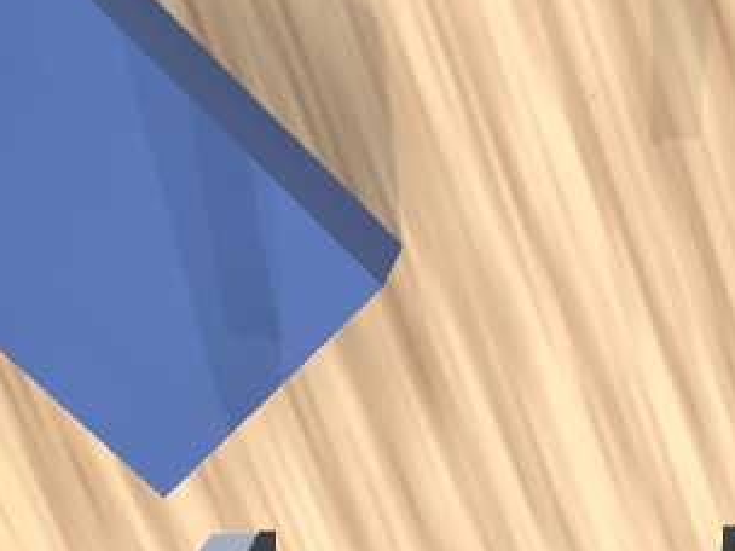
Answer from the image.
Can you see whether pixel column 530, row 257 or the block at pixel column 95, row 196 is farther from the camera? pixel column 530, row 257
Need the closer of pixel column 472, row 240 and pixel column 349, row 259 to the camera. pixel column 349, row 259
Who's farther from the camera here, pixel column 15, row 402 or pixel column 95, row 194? pixel column 15, row 402
